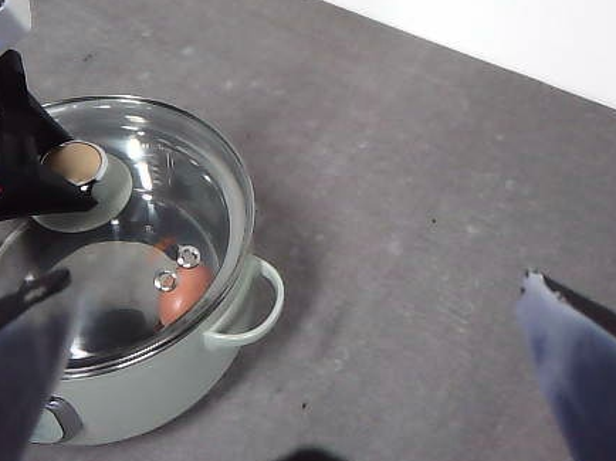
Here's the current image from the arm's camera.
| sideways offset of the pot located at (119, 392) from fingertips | 12 cm to the left. |
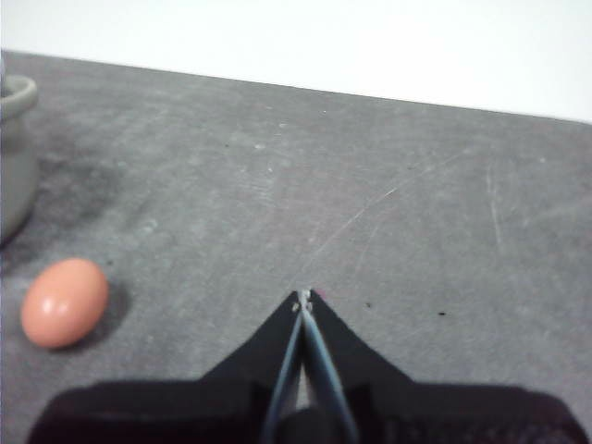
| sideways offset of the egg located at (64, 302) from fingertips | 14 cm to the left. |
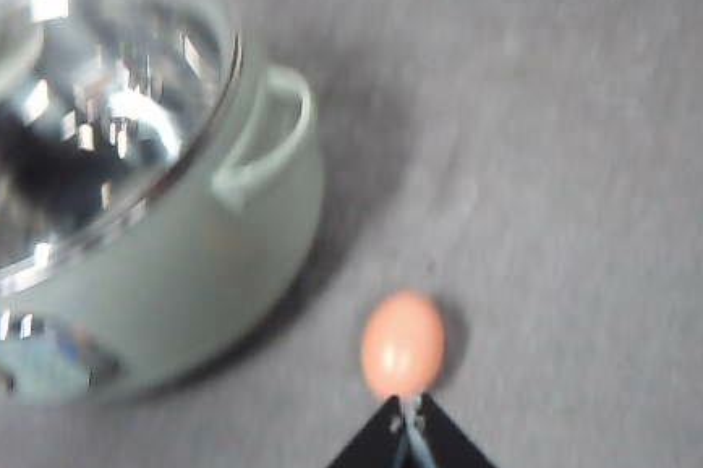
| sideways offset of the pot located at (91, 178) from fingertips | 21 cm to the left. |
